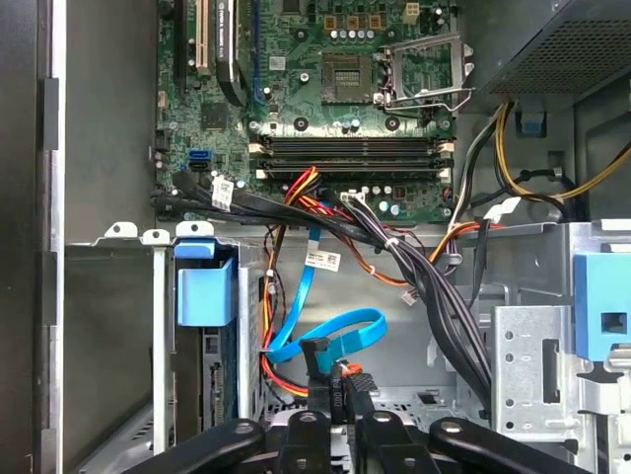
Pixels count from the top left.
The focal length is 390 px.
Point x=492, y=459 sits 0.095 m from the camera.
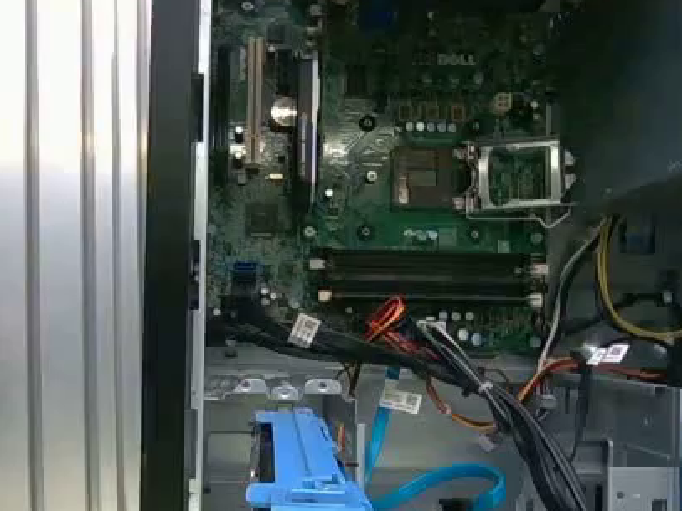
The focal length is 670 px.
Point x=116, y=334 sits 0.456 m from the camera.
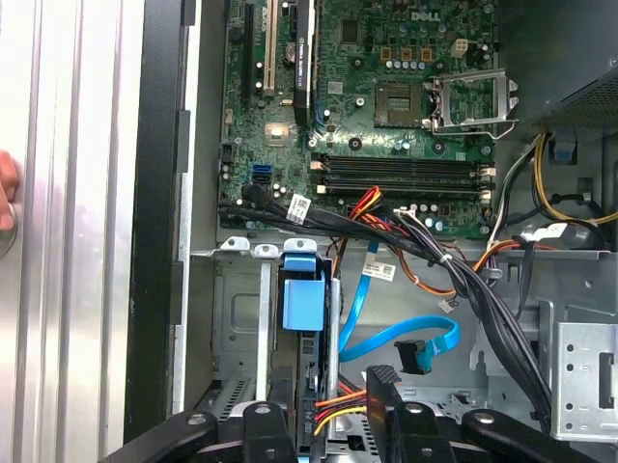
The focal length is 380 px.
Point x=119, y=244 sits 0.366 m from the camera.
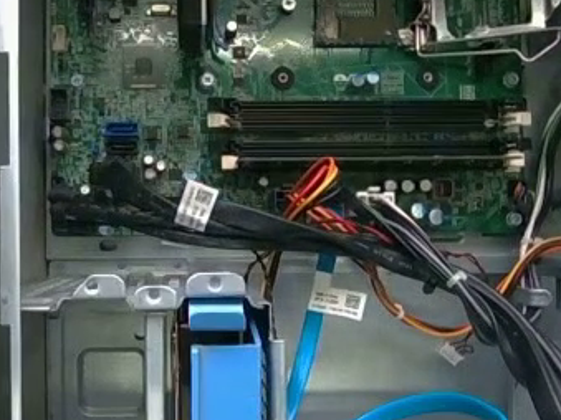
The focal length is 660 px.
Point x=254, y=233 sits 0.268 m from the camera.
